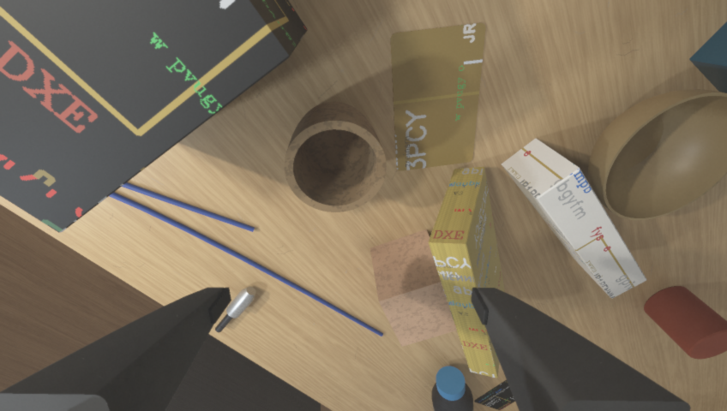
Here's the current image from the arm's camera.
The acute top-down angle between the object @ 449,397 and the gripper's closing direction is 80 degrees.
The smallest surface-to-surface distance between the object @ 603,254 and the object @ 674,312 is 4.6 inches.
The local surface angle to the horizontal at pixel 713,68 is 90 degrees.
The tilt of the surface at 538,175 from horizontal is 90 degrees.
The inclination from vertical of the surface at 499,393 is 90 degrees.
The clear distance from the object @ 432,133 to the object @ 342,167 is 0.6 inches.
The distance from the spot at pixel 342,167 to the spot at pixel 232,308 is 6.2 inches.
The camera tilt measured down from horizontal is 57 degrees.
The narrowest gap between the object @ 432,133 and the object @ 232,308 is 6.2 inches.
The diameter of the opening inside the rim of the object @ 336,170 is 1.8 inches.
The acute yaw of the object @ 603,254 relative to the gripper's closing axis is 48 degrees.
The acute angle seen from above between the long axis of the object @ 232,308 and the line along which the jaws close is 50 degrees.
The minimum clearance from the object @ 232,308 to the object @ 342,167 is 4.8 inches.
